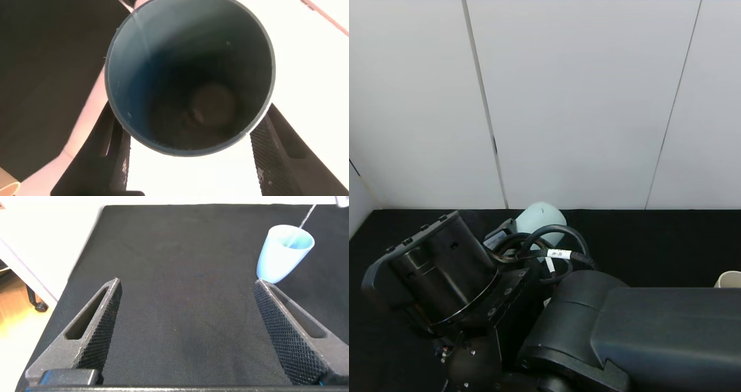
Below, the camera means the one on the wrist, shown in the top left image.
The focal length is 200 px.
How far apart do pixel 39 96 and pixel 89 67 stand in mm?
122

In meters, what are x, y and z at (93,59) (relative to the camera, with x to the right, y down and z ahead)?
(-0.180, -0.087, 0.450)

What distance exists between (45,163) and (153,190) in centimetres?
39.0

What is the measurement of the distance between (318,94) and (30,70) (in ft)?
1.84

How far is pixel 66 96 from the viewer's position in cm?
46.6

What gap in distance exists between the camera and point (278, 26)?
1.385ft

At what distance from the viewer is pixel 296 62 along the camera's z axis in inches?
17.09

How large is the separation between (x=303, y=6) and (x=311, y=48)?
0.09 metres

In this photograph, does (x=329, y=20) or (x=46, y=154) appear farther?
(x=46, y=154)

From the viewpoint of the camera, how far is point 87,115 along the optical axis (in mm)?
666

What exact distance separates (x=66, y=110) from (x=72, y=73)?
14.3 centimetres

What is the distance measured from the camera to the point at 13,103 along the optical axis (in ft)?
1.09

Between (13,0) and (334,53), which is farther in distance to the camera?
(334,53)

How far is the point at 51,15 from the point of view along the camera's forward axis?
27.4 centimetres

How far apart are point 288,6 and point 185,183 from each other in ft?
1.74

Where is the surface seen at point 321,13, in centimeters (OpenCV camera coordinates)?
(29.2, -16.7, 39.7)

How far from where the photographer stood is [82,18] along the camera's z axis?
32.9cm

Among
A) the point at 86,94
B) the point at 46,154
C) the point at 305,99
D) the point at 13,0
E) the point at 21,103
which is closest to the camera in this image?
the point at 13,0

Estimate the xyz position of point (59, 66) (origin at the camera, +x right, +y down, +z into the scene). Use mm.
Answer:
(-208, -58, 365)

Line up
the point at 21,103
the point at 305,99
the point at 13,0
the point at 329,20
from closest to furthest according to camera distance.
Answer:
the point at 13,0 → the point at 21,103 → the point at 329,20 → the point at 305,99

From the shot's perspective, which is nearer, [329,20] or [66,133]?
[329,20]

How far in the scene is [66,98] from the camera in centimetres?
46.8

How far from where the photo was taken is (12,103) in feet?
1.08
